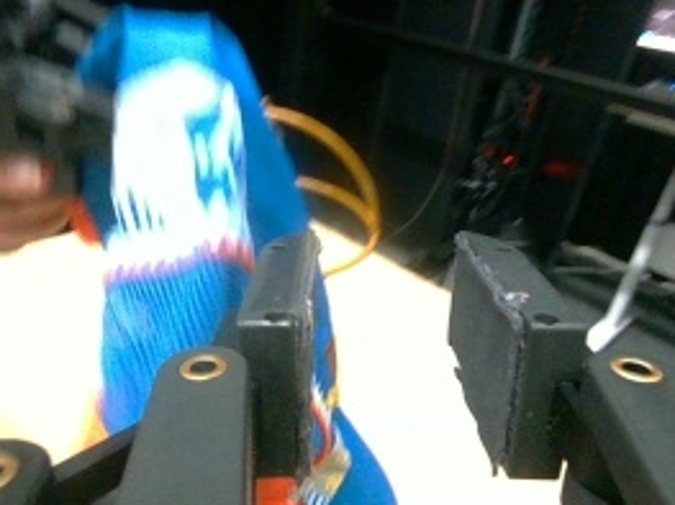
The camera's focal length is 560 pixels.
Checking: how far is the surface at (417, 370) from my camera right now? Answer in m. 0.55 metres.
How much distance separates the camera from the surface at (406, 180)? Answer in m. 1.77 metres.
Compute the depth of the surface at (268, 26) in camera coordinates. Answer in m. 1.55 metres.
